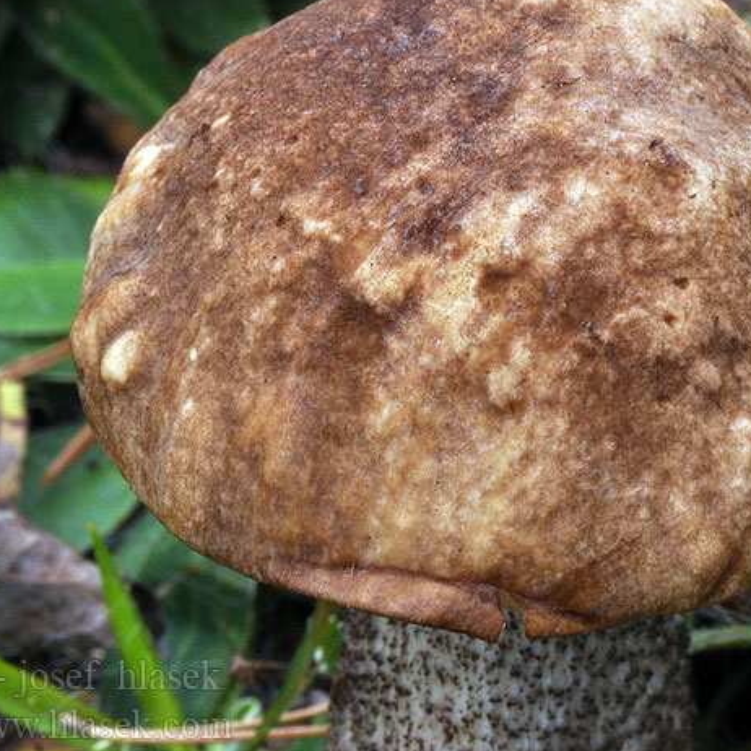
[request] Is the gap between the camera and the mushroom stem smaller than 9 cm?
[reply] no
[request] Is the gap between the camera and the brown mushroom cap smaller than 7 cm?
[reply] no
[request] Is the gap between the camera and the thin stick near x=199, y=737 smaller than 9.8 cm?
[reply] no
